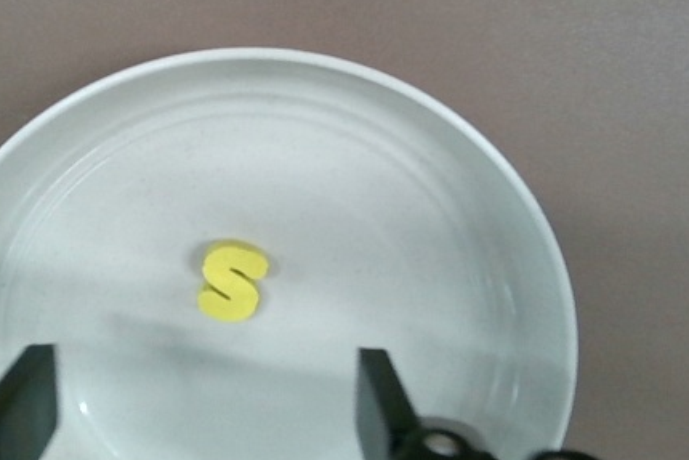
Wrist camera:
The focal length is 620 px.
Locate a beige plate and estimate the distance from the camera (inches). <56, 223>, 7 in
